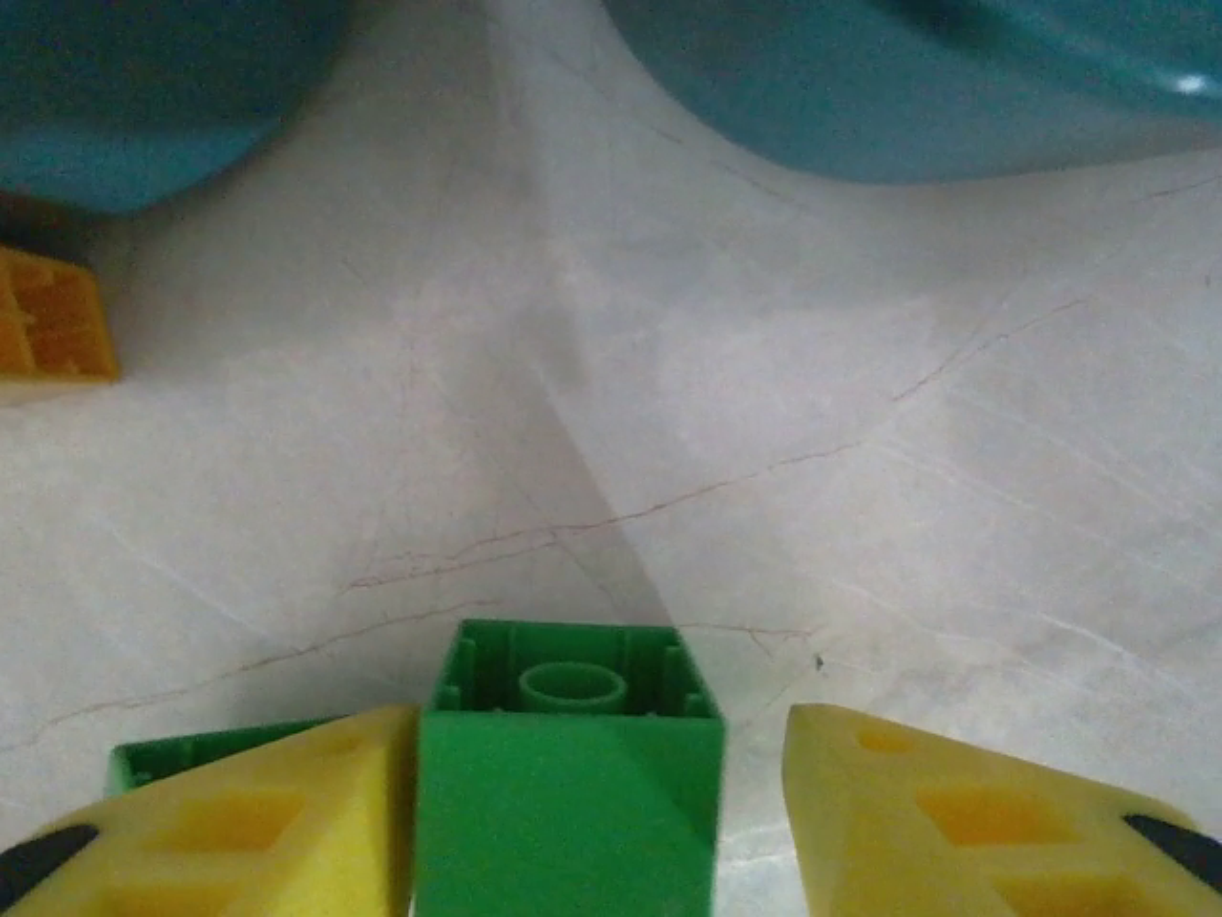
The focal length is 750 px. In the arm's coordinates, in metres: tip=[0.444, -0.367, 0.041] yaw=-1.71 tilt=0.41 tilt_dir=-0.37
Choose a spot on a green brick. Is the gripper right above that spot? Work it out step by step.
Green brick: pixel (568, 784)
Going straight down, the gripper lands at: (606, 744)
Gap right in the picture ~ -0.006 m
Gap up in the picture ~ 0.002 m
Picture right, in the arm's axes = (cos(yaw), sin(yaw)) = (cos(-1.71), sin(-1.71)) = (-0.139, -0.990)
Picture up, in the arm's axes = (-sin(yaw), cos(yaw)) = (0.990, -0.139)
Move = gap right * picture right + gap up * picture up = -0.006 * (-0.139, -0.990) + 0.002 * (0.990, -0.139) = (0.003, 0.006) m
Goal = tip + move = (0.444, -0.367) + (0.003, 0.006) = (0.447, -0.361) m
Length of the move = sqrt(0.003**2 + 0.006**2) = 0.007 m
Lined up (within 0.02 m)? 0.007 < 0.02, so yes
